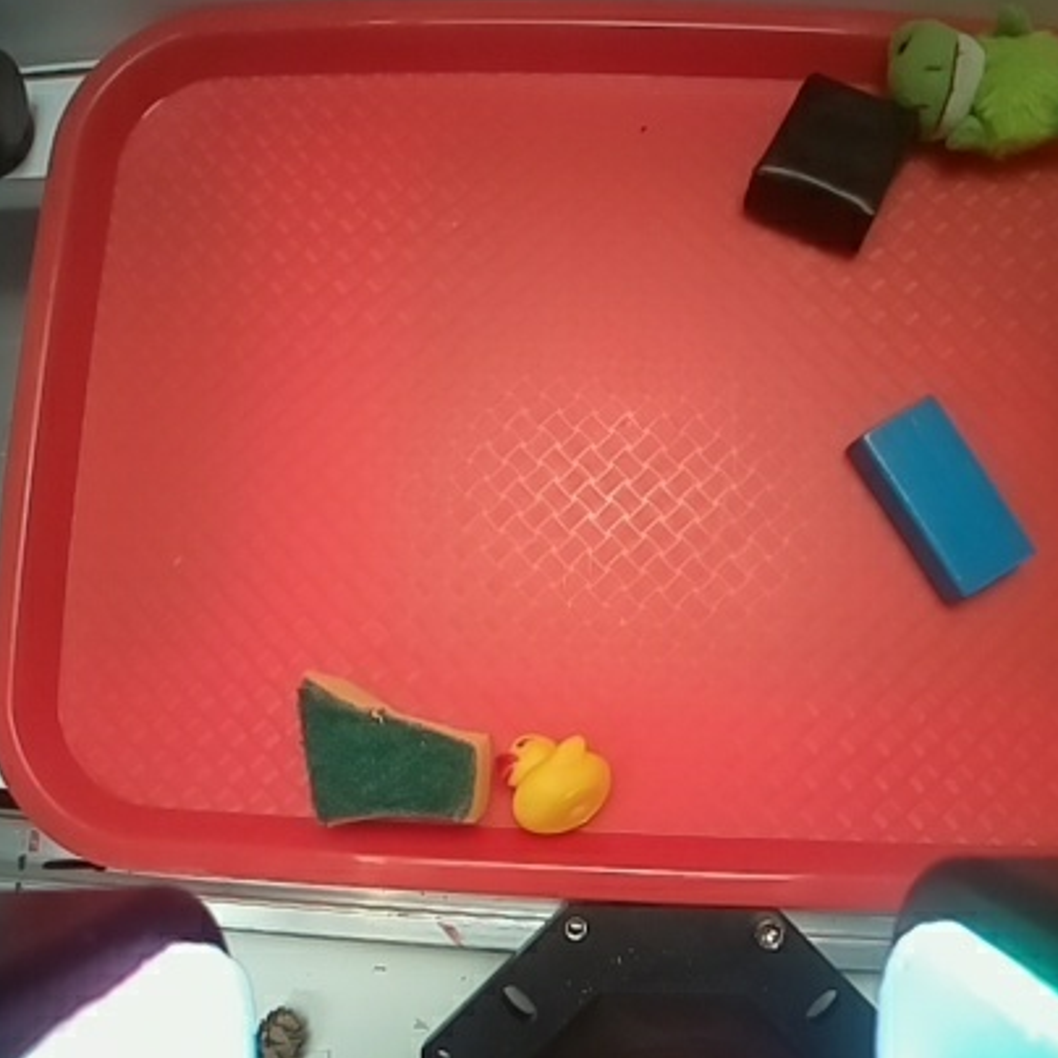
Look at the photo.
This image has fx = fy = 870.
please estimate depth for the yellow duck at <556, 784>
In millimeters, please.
259 mm from the camera.

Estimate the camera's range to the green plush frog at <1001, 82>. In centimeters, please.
I'd say 26.8 cm.

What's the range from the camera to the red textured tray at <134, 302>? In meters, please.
Depth: 0.305 m.

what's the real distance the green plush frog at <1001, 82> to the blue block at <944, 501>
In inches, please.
Approximately 5.6 in.

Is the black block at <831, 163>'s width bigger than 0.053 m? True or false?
false

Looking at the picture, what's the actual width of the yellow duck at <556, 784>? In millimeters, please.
32 mm

